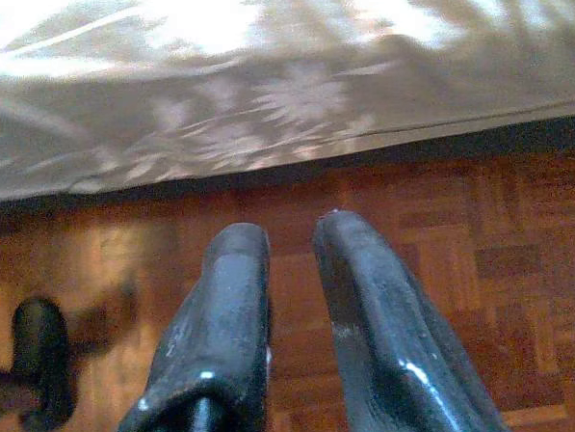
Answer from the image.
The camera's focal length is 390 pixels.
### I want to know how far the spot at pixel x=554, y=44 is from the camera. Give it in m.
I'd say 0.321 metres.

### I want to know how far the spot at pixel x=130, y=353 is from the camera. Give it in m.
I'd say 0.667 metres.

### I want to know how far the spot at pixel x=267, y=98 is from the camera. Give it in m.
I'd say 0.349 metres.

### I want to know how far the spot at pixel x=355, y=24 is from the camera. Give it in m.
I'd say 0.284 metres.

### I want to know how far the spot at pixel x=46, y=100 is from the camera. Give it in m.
I'd say 0.300 metres.

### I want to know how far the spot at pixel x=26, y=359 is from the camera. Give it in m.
I'd say 0.636 metres.

